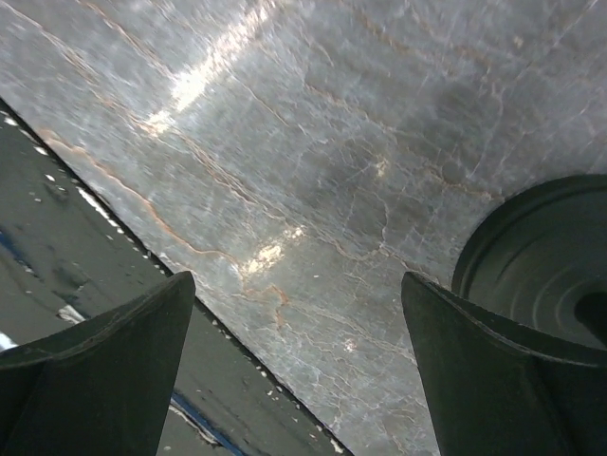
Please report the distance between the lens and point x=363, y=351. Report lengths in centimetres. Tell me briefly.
The distance from the camera to point x=363, y=351 is 21.1 cm.
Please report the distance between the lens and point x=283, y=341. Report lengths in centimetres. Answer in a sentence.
From where the picture was taken, point x=283, y=341 is about 21.5 cm away.
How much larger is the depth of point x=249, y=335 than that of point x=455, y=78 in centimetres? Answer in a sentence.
The front-to-back separation from point x=455, y=78 back to point x=249, y=335 is 5.9 cm.
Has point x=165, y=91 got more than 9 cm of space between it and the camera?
yes
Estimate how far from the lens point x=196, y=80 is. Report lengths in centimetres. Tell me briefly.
Along the camera's viewing axis, point x=196, y=80 is 16.8 cm out.
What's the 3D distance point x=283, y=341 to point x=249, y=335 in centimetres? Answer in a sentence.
A straight line from point x=283, y=341 to point x=249, y=335 would be 2.0 cm long.
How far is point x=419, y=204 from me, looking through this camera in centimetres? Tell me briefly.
The photo places point x=419, y=204 at a depth of 17.8 cm.
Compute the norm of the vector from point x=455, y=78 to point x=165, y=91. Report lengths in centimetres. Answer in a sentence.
Measured in 3D, the distance from point x=455, y=78 to point x=165, y=91 is 13.0 cm.
